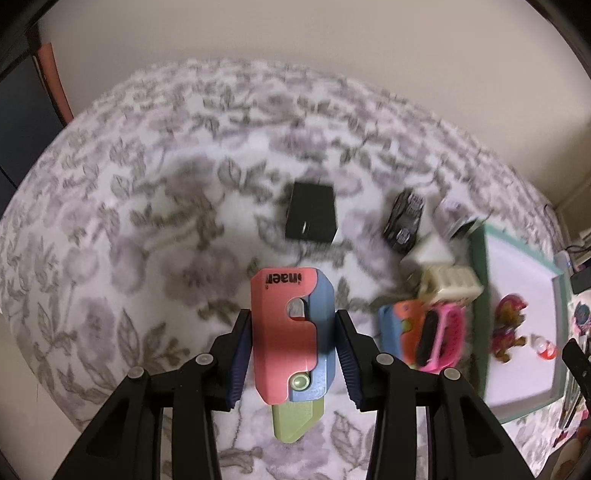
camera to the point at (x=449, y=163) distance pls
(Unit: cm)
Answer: 29.8 centimeters
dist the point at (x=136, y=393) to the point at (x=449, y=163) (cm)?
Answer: 42.2 centimeters
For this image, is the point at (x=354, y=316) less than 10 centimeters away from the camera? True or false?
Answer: false
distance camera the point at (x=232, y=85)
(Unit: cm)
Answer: 34.5 centimeters
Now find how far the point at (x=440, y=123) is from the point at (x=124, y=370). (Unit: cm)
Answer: 60.5 centimeters
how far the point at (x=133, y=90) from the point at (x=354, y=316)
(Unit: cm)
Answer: 61.4 centimeters
